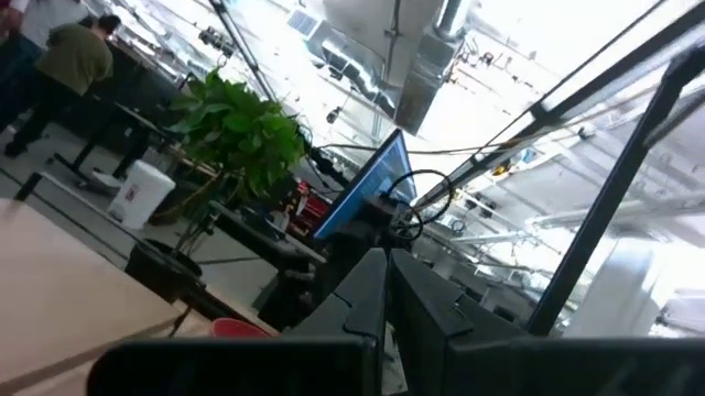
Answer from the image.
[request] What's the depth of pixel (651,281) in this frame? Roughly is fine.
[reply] 358 centimetres, roughly.
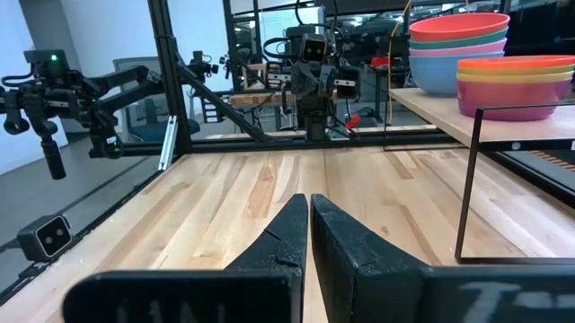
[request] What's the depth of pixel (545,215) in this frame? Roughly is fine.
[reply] 41 centimetres, roughly.
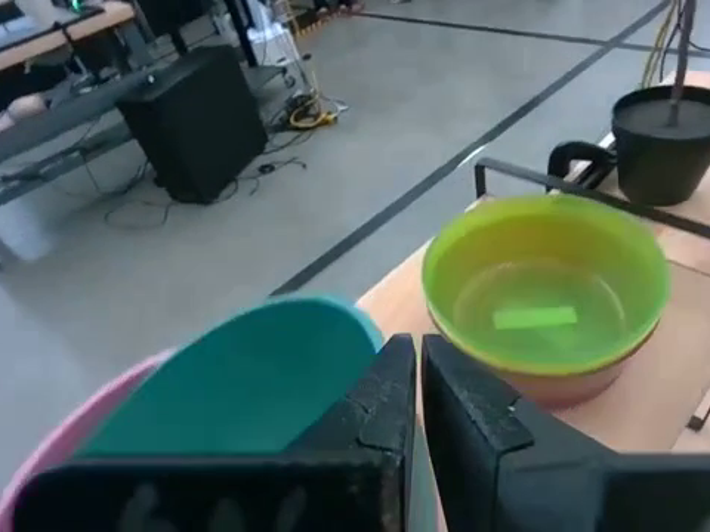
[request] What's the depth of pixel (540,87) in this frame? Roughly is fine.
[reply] 263 centimetres, roughly.
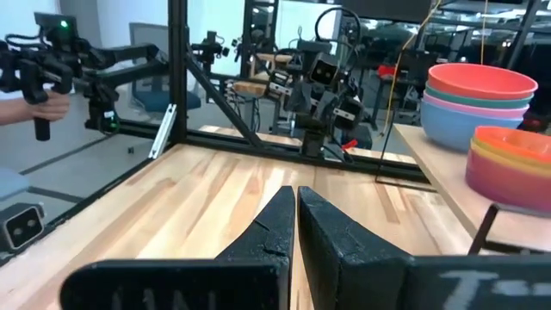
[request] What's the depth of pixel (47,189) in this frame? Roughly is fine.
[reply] 187 centimetres, roughly.
